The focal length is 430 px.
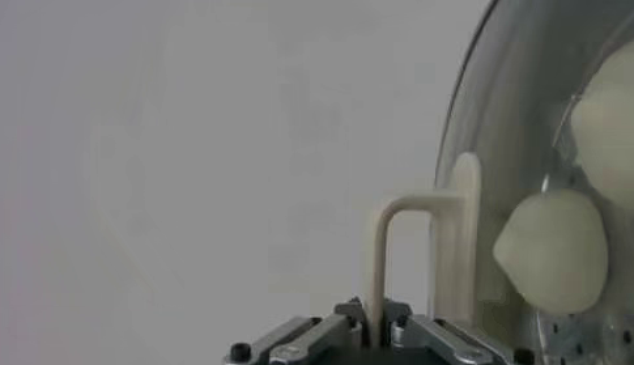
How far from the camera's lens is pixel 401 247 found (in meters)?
0.539

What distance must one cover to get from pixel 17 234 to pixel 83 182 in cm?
10.5

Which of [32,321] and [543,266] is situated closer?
[543,266]

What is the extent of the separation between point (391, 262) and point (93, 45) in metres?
0.448

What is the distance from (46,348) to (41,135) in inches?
10.55

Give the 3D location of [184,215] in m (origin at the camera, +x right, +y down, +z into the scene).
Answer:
(-0.163, 0.042, 0.551)

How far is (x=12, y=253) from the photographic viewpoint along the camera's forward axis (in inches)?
22.11

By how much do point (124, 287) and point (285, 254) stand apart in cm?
20.7

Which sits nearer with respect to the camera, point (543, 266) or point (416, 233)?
point (543, 266)

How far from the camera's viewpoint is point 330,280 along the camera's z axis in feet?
1.774

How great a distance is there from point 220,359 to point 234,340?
30mm

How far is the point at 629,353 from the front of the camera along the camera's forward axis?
201 mm

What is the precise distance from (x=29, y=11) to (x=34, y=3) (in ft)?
0.037

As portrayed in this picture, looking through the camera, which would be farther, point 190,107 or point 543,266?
point 190,107

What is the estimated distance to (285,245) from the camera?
21.45 inches

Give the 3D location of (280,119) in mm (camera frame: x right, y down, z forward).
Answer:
(-44, -76, 543)

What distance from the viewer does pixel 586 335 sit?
0.770 ft

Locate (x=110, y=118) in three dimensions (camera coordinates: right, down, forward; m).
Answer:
(-0.250, -0.077, 0.550)

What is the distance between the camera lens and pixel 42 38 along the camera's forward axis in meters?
0.549

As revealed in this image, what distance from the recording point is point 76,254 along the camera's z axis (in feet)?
1.831

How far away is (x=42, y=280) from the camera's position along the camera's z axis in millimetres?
560
